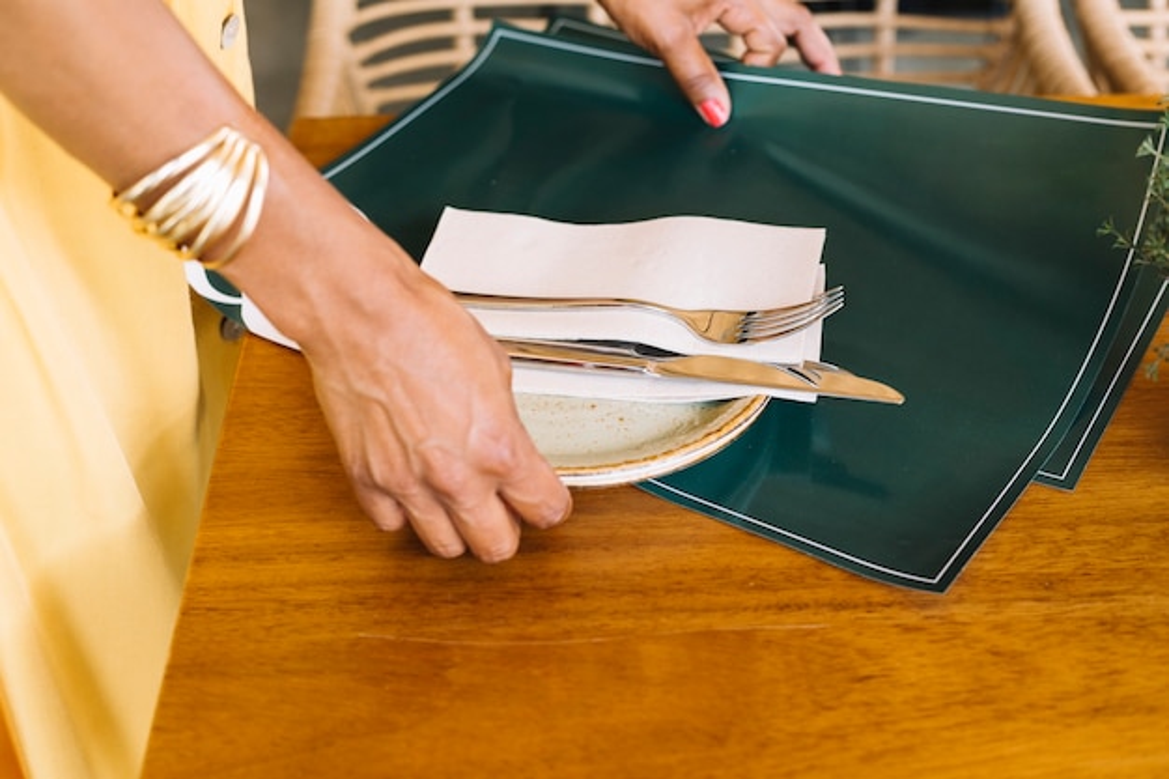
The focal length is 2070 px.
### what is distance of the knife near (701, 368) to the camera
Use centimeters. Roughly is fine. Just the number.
96

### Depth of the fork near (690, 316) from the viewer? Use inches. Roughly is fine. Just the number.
40

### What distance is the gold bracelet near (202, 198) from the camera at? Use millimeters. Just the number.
827

